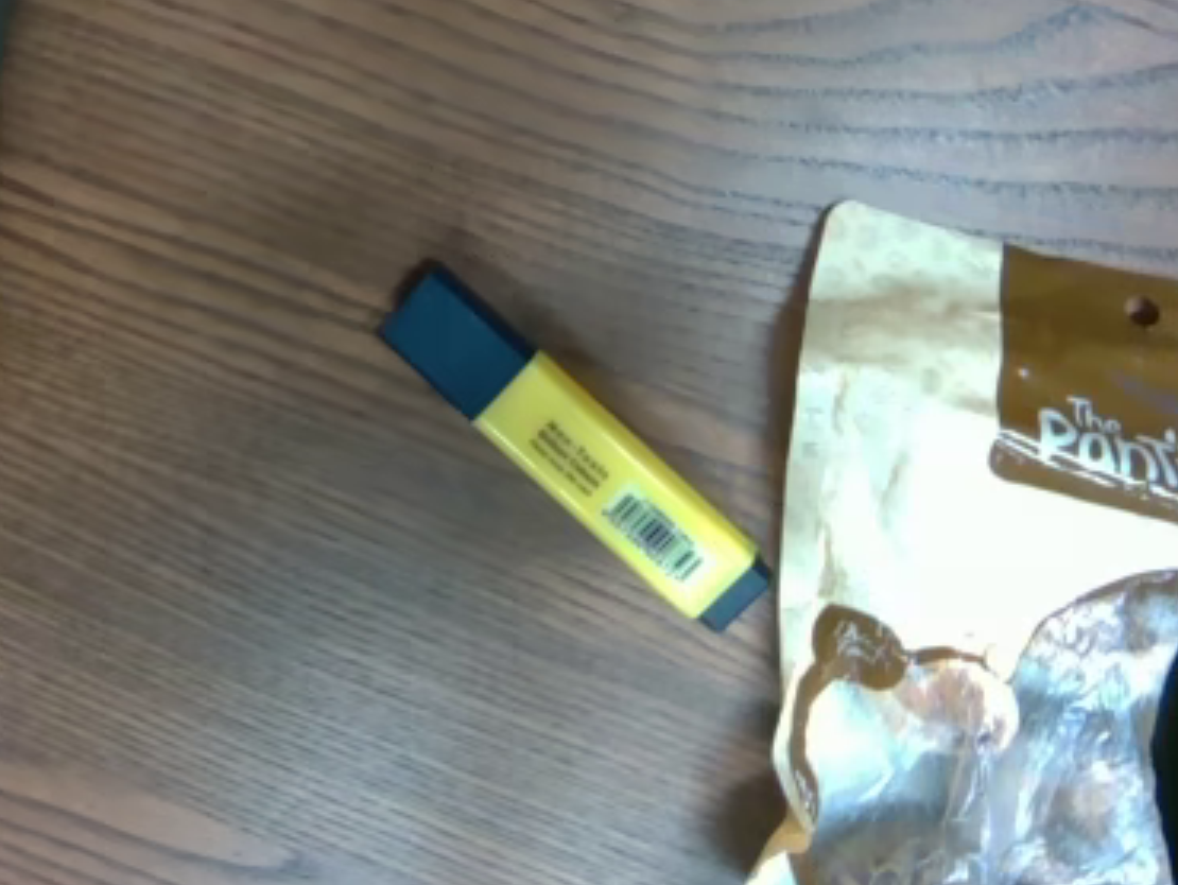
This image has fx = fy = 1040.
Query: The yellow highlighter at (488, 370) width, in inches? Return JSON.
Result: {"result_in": 0.9}
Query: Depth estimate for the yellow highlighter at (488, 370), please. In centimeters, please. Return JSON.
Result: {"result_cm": 25.2}
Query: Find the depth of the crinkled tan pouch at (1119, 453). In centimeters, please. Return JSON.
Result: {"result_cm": 22.5}
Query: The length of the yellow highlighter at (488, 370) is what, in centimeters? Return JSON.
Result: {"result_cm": 11.4}
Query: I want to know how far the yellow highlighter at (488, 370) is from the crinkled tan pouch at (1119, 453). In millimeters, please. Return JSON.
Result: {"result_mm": 142}
